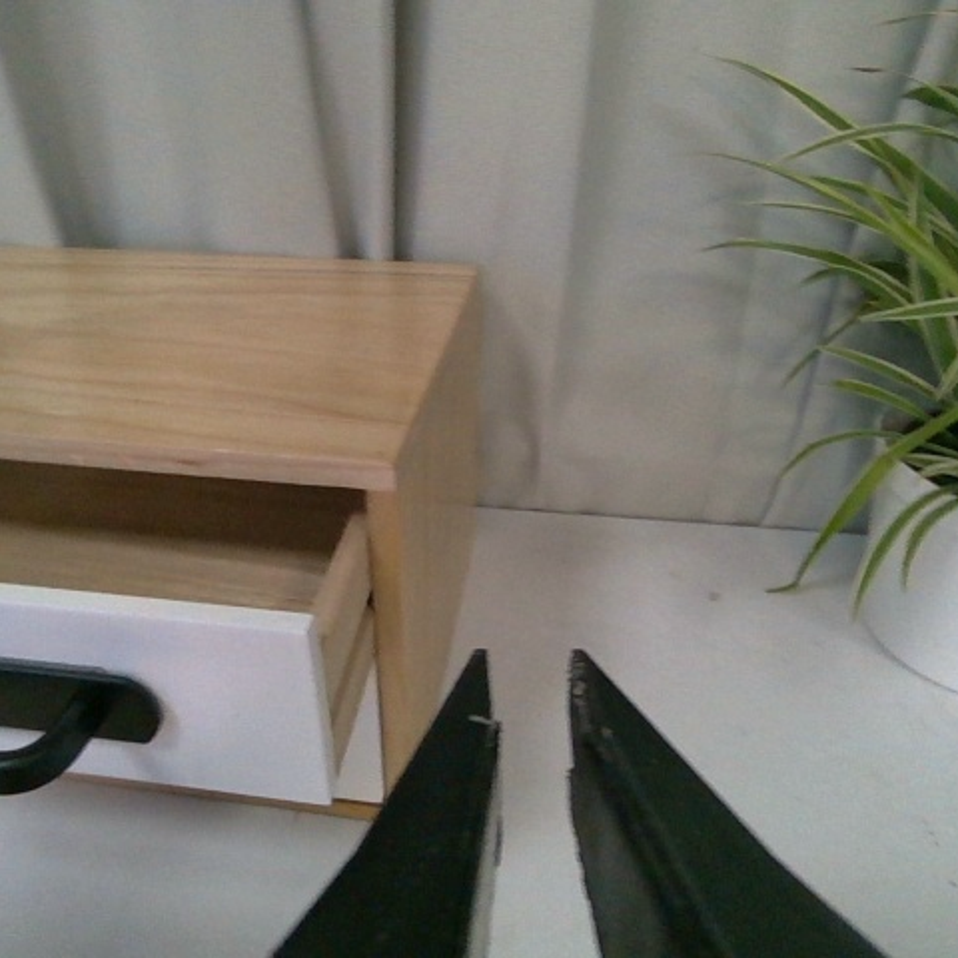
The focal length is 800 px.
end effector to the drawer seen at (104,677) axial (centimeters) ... 10.8
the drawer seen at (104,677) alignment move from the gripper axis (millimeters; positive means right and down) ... (-115, 105)
